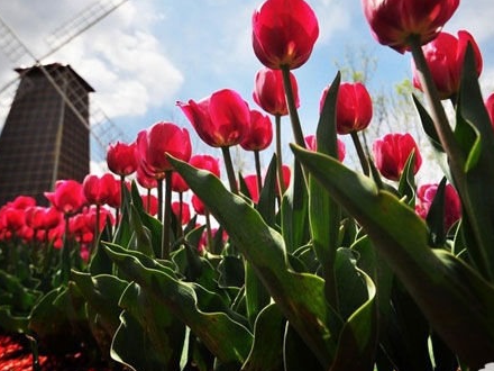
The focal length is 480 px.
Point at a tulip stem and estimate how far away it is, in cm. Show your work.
Position in the image: (447, 141)
Edges: (413, 35), (490, 276)
Span in the image = √((490 - 413)² + (276 - 35)²) = 253 px
True span ≈ 15.9 cm
Distance from the camera = focal length × true span / span in the image = 480 × 15.9 / 253 = 30.2 cm
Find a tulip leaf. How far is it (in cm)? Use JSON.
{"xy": [436, 272], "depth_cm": 26.6}
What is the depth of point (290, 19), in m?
0.44
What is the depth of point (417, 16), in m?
0.34
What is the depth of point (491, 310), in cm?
26.4
